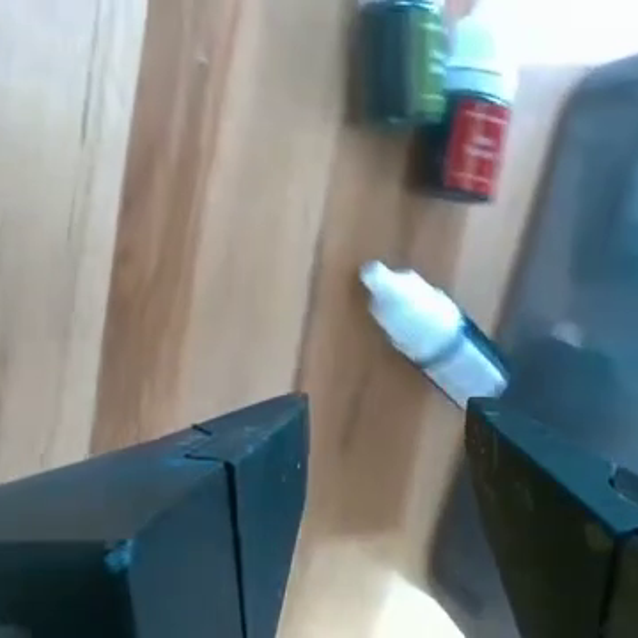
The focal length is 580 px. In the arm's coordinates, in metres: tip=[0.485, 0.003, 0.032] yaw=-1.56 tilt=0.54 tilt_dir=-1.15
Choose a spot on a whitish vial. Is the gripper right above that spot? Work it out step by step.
Whitish vial: pixel (433, 341)
Going straight down, the gripper lands at: (314, 376)
Gap right in the picture ≈ 0.026 m
Gap up in the picture ≈ 0.009 m
Picture right, in the arm's axes = (cos(yaw), sin(yaw)) = (cos(-1.56), sin(-1.56)) = (0.011, -1.000)
Picture up, in the arm's axes = (-sin(yaw), cos(yaw)) = (1.000, 0.011)
Move = gap right * picture right + gap up * picture up = 0.026 * (0.011, -1.000) + 0.009 * (1.000, 0.011) = (0.009, -0.026) m
New position = tip + move = (0.485, 0.003) + (0.009, -0.026) = (0.494, -0.023) m
Length of the move = sqrt(0.009^2 + (-0.026)^2) = 0.028 m
Lined up (within 0.02 m)? 0.028 >= 0.02, so no
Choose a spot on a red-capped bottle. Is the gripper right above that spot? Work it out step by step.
Red-capped bottle: pixel (474, 146)
Going straight down, the gripper lands at: (314, 376)
Gap right in the picture ≈ 0.032 m
Gap up in the picture ≈ 0.054 m
Picture right, in the arm's axes = (cos(yaw), sin(yaw)) = (cos(-1.56), sin(-1.56)) = (0.011, -1.000)
Picture up, in the arm's axes = (-sin(yaw), cos(yaw)) = (1.000, 0.011)
Move = gap right * picture right + gap up * picture up = 0.032 * (0.011, -1.000) + 0.054 * (1.000, 0.011) = (0.054, -0.031) m
New position = tip + move = (0.485, 0.003) + (0.054, -0.031) = (0.539, -0.028) m
Length of the move = sqrt(0.054^2 + (-0.031)^2) = 0.062 m
Lined up (within 0.02 m)? 0.062 >= 0.02, so no
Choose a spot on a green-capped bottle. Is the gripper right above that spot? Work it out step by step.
Green-capped bottle: pixel (403, 57)
Going straight down, the gripper lands at: (314, 376)
Gap right in the picture ≈ 0.011 m
Gap up in the picture ≈ 0.070 m
Picture right, in the arm's axes = (cos(yaw), sin(yaw)) = (cos(-1.56), sin(-1.56)) = (0.011, -1.000)
Picture up, in the arm's axes = (-sin(yaw), cos(yaw)) = (1.000, 0.011)
Move = gap right * picture right + gap up * picture up = 0.011 * (0.011, -1.000) + 0.070 * (1.000, 0.011) = (0.070, -0.010) m
New position = tip + move = (0.485, 0.003) + (0.070, -0.010) = (0.555, -0.007) m
Length of the move = sqrt(0.070^2 + (-0.010)^2) = 0.071 m
Lined up (within 0.02 m)? 0.071 >= 0.02, so no
